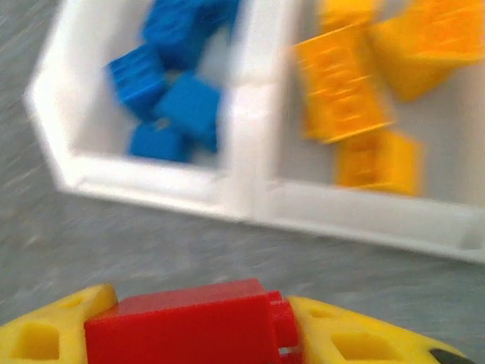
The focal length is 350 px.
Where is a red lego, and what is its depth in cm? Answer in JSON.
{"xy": [185, 343], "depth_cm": 6.6}
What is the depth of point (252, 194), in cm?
17.4
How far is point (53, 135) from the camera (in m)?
0.20
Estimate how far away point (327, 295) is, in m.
0.20
